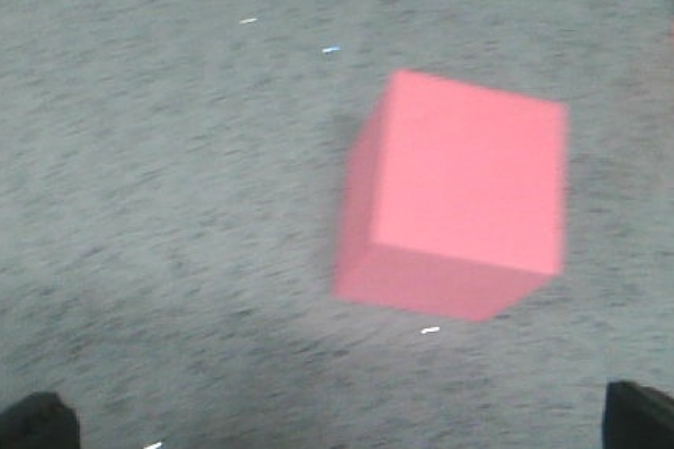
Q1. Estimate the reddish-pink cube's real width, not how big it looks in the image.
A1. 7.9cm

